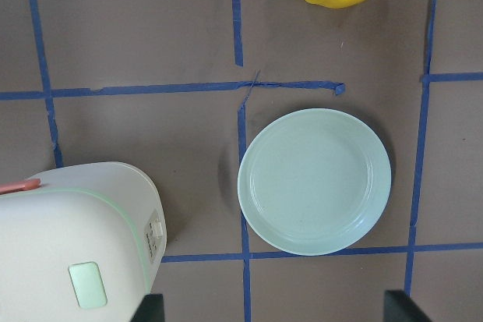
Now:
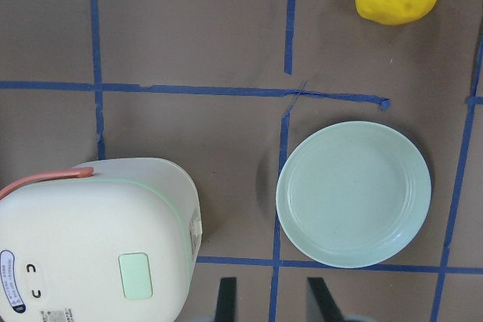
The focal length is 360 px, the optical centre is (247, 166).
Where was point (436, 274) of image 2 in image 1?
[405, 254]
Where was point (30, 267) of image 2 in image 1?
out of view
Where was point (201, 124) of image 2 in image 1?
[156, 123]
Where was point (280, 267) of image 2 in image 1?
[251, 260]
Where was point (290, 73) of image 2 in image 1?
[241, 65]
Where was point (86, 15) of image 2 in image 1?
[27, 21]
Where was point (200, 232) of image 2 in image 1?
[162, 233]
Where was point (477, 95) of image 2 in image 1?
[431, 73]
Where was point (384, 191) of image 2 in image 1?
[346, 176]
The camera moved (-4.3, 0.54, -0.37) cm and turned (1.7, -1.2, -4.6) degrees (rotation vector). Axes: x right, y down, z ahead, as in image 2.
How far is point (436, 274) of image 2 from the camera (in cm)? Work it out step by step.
Same point in image 1: (405, 254)
Lens distortion: small
Corrected for the turn = (405, 254) rotated by (-1.7, 1.2, 4.6) degrees = (407, 279)
Parallax in x = 407 - 436 = -29 px
Pixels from centre = 407 - 247 = 160 px
Depth = (focal length × move right - pixels from centre × move ahead) / parallax = (360 × (-4.3) - 160 × (-0.37)) / (-29) = (-1548 - (-59.2)) / (-29) = -1488.8 / (-29) = 51.3 cm
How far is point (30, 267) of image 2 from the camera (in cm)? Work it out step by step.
Same point in image 1: out of view, so can't triangulate
Estimated depth ≈ 32.2 cm
